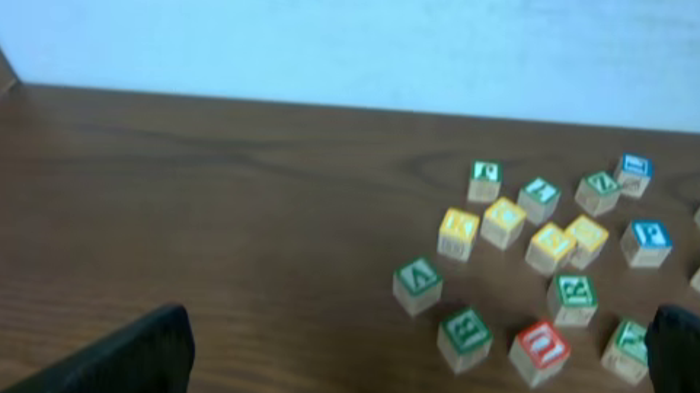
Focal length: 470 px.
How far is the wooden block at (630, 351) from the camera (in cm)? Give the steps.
Physical size ≈ 4.1 cm
Edge pixels: (619, 375), (643, 327)
Size in the image = √((643 − 619)² + (375 − 327)²) = 54 px
Distance from the camera = focal length × physical size / size in the image = 470 × 4.1 / 54 = 35.7 cm
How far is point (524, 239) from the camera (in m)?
0.456
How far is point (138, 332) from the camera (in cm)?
8.1
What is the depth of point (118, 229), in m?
0.442
